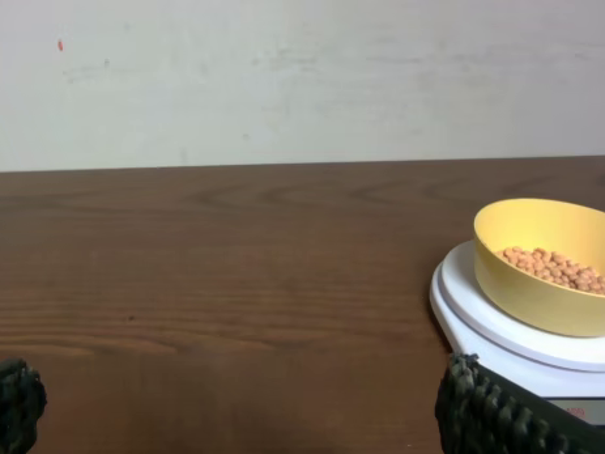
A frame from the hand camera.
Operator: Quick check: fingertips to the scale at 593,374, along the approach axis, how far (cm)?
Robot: Around 12.9 centimetres
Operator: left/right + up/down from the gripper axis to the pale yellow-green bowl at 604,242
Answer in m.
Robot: 0.268 metres to the right and 0.070 metres down
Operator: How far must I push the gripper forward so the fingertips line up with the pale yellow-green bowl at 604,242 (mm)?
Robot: Around 208 millimetres
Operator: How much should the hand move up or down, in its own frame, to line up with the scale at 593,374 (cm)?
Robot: 12.3 centimetres down
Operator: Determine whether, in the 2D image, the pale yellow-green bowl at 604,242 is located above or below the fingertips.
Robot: Above
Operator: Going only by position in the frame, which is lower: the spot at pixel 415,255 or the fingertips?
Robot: The fingertips
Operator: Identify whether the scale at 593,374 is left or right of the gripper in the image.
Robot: Right
